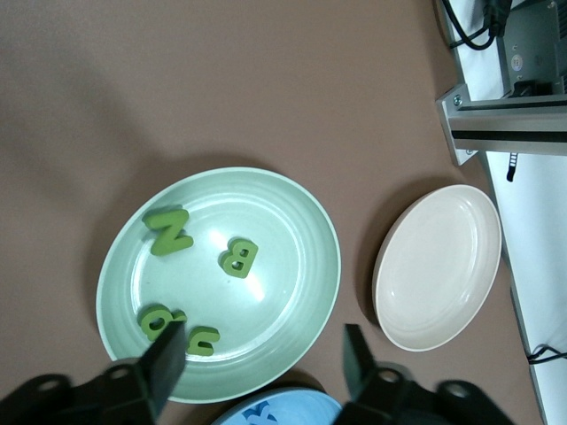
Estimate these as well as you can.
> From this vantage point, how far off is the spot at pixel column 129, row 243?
Around 236 mm.
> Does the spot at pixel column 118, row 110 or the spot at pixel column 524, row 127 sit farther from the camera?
That would be the spot at pixel column 524, row 127.
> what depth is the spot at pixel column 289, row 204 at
Close to 289 mm.
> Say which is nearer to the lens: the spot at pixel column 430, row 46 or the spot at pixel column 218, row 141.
The spot at pixel column 218, row 141, I think.
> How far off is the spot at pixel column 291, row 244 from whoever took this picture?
Looks like 307 mm.
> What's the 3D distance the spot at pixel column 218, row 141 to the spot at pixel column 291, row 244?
About 109 mm, straight-line.
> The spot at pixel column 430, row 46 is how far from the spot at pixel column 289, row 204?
~216 mm
